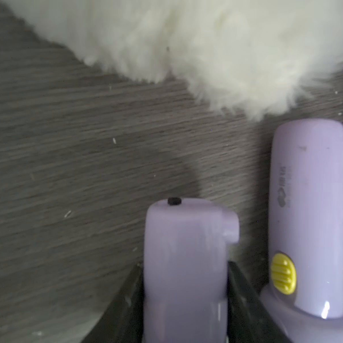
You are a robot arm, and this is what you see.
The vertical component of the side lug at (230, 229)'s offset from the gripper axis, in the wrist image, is 0.031 meters up.
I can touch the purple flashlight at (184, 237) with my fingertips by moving 0.001 meters to the right, 0.032 meters up and 0.009 meters back.
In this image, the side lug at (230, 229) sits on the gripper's right.
